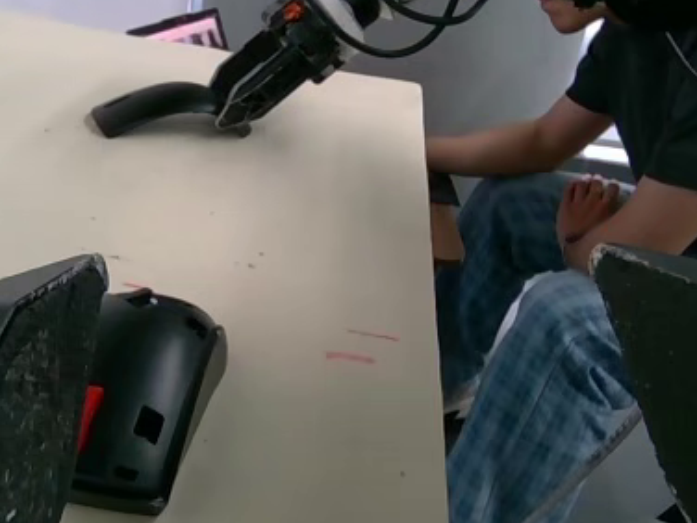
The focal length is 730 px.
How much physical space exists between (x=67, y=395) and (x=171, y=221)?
0.301 m

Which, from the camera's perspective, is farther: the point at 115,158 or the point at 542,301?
the point at 542,301

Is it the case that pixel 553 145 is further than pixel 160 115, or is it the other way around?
pixel 553 145

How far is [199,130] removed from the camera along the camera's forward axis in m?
0.510

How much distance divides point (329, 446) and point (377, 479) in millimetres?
20

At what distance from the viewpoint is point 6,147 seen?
431 mm

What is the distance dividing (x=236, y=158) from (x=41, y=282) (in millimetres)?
402

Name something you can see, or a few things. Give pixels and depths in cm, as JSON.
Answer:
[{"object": "seated person", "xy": [653, 110], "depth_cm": 92.3}]

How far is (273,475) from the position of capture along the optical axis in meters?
0.235

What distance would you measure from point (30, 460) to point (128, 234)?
0.972 feet

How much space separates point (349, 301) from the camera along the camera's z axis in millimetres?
340

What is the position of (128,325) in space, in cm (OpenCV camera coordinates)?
(-7.4, 2.2, 24.2)

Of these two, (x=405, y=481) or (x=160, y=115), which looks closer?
(x=405, y=481)

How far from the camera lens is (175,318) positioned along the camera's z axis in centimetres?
25.2

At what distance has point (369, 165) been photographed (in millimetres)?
500

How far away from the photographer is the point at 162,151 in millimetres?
463

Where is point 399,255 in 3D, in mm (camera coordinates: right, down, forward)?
(27, -3, 391)

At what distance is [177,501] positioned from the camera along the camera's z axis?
219 millimetres
